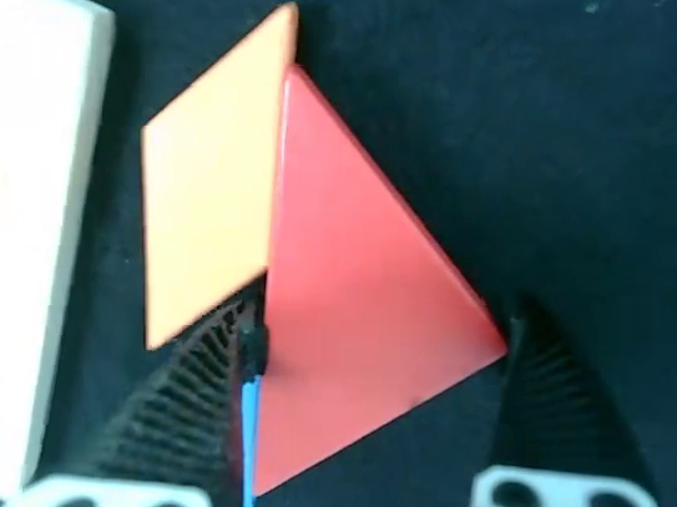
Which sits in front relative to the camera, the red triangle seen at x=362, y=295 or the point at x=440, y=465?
The red triangle seen at x=362, y=295
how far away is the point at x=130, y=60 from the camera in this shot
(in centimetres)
10.6 centimetres
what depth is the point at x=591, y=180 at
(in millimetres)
115 millimetres
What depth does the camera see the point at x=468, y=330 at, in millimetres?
115 millimetres
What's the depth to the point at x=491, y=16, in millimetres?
102 millimetres
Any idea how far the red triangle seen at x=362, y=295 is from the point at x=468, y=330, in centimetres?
2.3 centimetres
